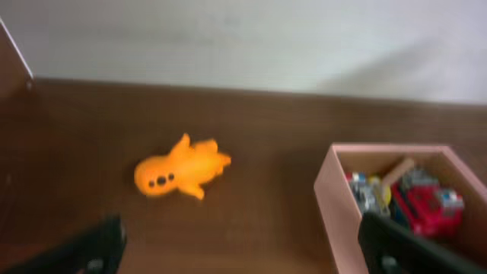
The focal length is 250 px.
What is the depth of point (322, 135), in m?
0.54
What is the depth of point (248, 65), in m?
0.61
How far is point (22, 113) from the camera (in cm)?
53.2
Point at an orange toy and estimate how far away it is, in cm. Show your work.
Position in the image: (185, 170)
Edge pixels: (148, 196), (217, 150)
Apparent size = √((217 - 148)² + (196 - 150)²) = 83 px
Real size ≈ 12.7 cm
Distance from the camera = focal length × real size / apparent size = 250 × 12.7 / 83 = 38.3 cm
